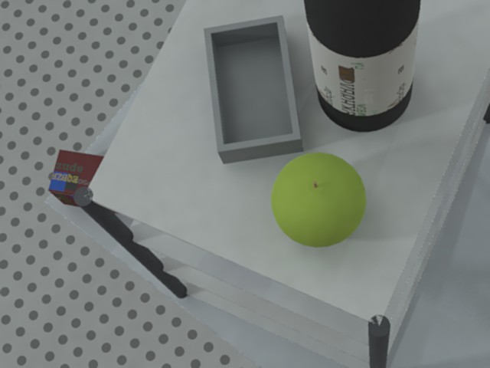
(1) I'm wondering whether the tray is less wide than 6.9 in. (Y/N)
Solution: Y
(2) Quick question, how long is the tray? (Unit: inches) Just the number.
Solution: 5.1
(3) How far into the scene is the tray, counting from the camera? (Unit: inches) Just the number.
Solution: 33.6
